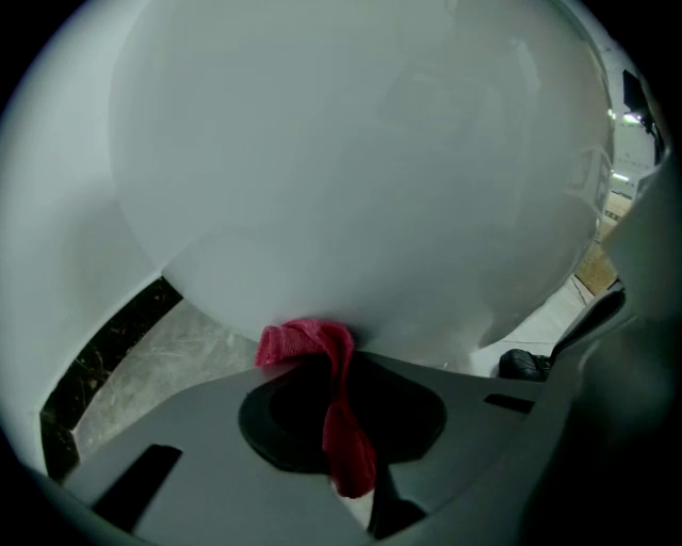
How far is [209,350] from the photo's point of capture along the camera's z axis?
0.246 m

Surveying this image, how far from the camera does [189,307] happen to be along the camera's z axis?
0.331 m

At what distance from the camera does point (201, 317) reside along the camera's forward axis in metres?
0.311

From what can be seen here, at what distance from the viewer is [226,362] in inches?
9.19

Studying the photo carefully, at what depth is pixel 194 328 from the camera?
0.922ft

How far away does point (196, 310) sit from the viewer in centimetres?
32.6
